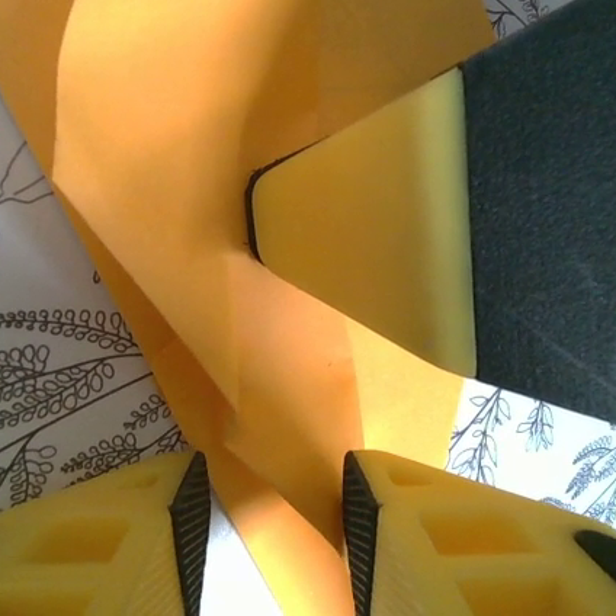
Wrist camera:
To have my jaws aim straight at the paper at 189,137, which way in my camera view: up or down?
up

camera to the paper at 189,137 distance pls
8.9 cm

You're trying to reach the paper at 189,137. Move left or right?
left

